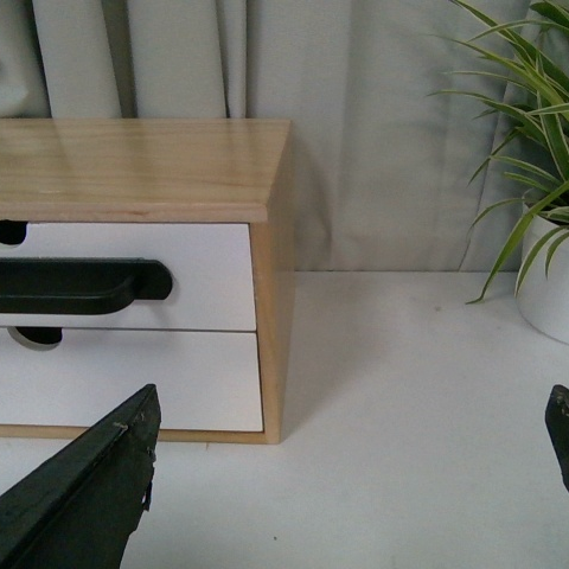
Measured left/right from the fingertips, the handle at <45, 286> sits 17cm to the left.
The side-to-side move that centers the gripper on the drawer at <211, 279> is 7cm to the left.
Ignoring sideways offset, the handle at <45, 286> is ahead of the fingertips along the gripper's pointing direction by 17cm.
The forward distance from the fingertips along the approach axis to the drawer at <211, 279> is 19cm.
